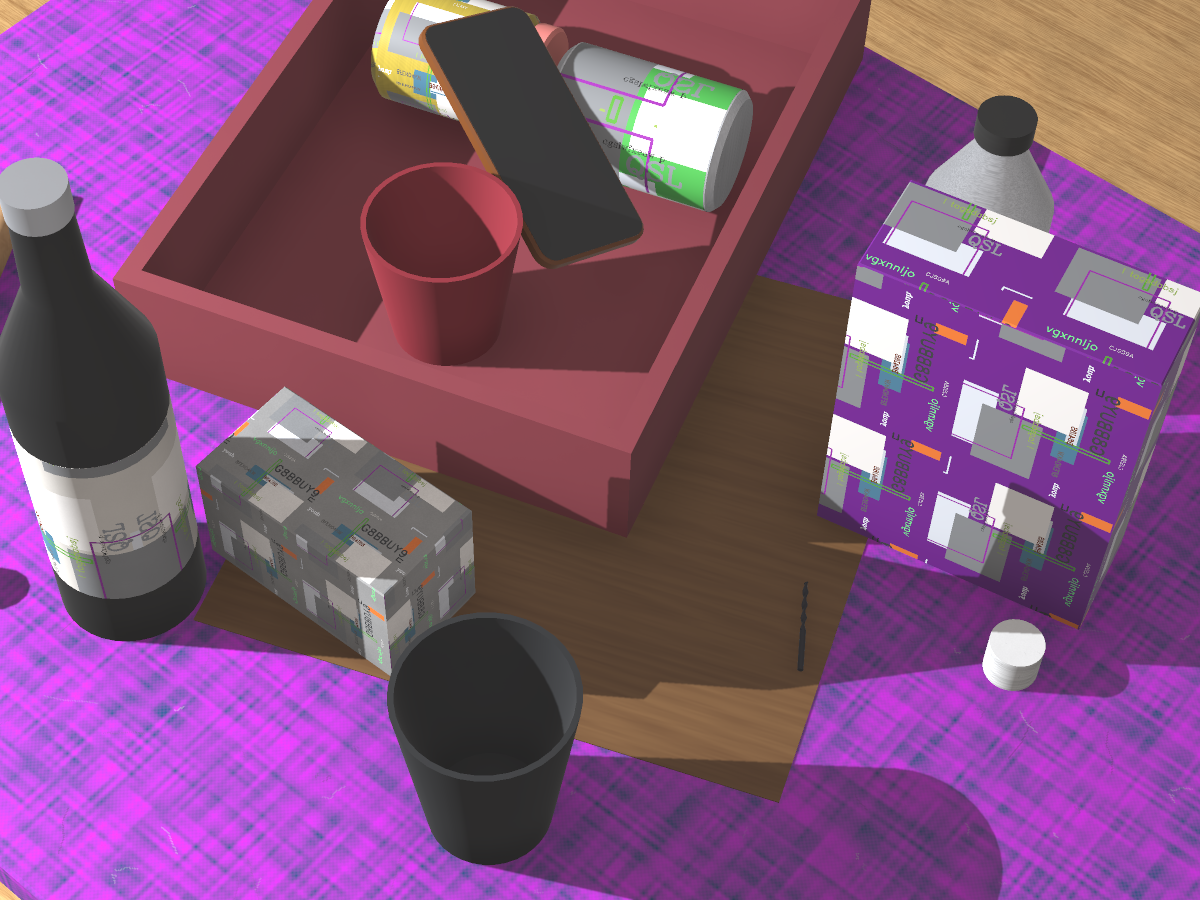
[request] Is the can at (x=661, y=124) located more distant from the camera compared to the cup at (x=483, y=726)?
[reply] yep
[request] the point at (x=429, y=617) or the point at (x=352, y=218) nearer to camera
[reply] the point at (x=429, y=617)
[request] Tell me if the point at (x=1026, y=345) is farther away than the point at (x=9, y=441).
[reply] nope
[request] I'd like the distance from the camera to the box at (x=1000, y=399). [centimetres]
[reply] roughly 110.4 cm
